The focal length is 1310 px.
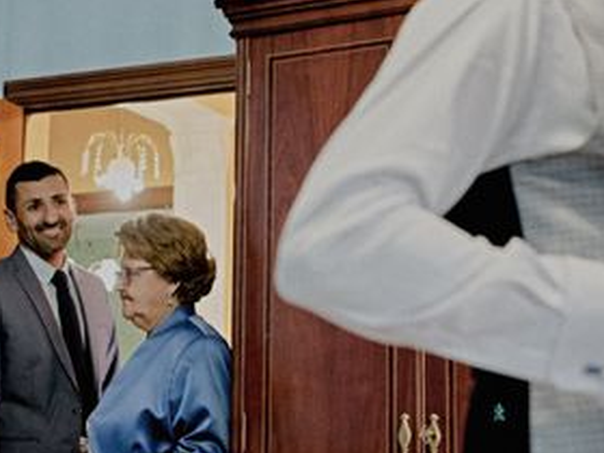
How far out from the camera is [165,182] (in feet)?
24.5

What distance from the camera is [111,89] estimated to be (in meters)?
4.59

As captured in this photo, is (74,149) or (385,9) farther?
(74,149)

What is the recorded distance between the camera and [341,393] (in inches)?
125

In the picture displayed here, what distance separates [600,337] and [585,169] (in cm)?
15

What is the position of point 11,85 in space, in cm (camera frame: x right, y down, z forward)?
(-105, -51, 478)

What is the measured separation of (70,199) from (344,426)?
1618 mm

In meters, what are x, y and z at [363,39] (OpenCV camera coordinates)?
(0.15, -0.47, 3.32)

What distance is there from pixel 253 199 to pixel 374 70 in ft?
1.48

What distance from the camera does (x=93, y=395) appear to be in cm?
421

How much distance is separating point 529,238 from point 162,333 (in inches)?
99.0

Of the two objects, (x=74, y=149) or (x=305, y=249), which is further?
(x=74, y=149)

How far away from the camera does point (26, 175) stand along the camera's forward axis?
432cm

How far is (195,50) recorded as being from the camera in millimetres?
4503

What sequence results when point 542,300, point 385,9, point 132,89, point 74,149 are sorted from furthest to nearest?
point 74,149 → point 132,89 → point 385,9 → point 542,300

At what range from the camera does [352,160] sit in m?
0.92

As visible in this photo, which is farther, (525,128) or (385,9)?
(385,9)

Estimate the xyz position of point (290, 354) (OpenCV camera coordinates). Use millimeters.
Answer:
(-30, 320, 3248)

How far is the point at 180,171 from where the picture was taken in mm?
7354

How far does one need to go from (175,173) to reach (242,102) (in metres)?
3.98

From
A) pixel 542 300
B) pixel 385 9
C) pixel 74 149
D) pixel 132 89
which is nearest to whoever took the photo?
pixel 542 300

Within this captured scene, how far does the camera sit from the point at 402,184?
35.9 inches

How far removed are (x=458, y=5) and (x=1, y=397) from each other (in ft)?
10.4
